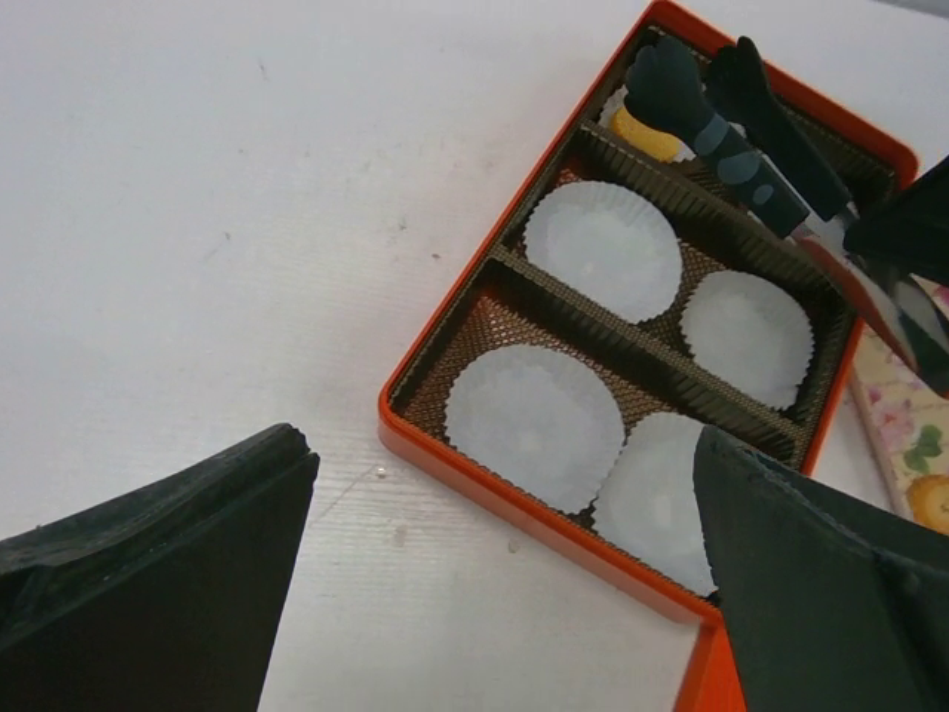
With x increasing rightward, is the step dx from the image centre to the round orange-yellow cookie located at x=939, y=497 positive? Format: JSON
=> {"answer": "yes"}
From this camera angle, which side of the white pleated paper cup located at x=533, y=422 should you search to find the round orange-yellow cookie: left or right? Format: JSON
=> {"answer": "right"}
